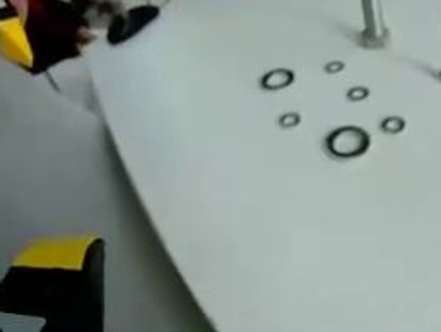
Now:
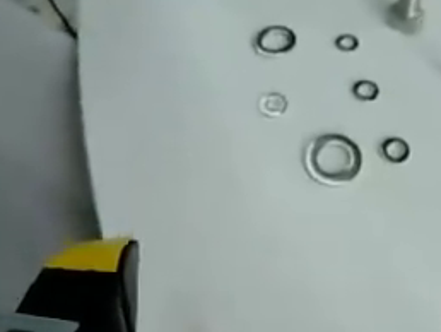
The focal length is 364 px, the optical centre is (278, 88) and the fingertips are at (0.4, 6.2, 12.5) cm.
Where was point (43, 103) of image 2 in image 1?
[87, 164]
